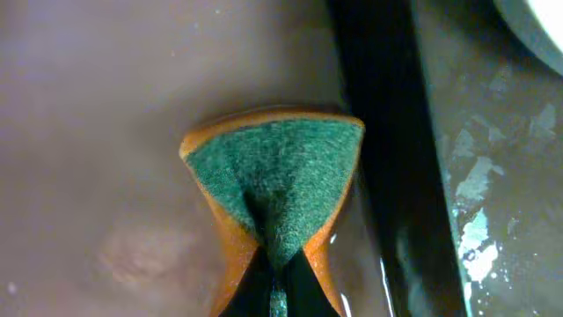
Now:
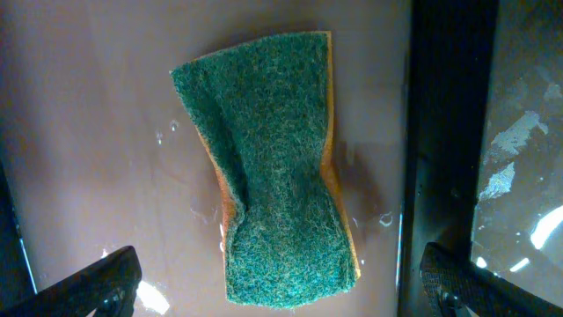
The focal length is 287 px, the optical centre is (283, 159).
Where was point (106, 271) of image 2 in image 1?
on the gripper
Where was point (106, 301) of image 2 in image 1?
on the gripper
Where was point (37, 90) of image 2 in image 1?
out of view
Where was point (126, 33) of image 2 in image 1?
[42, 165]
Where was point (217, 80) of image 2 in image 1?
moved
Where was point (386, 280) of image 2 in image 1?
out of view
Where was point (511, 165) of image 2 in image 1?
[481, 212]
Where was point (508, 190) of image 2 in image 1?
[485, 238]
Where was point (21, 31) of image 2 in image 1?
out of view
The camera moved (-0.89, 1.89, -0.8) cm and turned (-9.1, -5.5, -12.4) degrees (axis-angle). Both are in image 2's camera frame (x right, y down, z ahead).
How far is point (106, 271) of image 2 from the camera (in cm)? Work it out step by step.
Match in image 1: it moves with the camera, so can't triangulate
Depth ~ 7.8 cm
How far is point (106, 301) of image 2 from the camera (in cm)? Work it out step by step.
Match in image 1: it moves with the camera, so can't triangulate
Depth ~ 8.0 cm
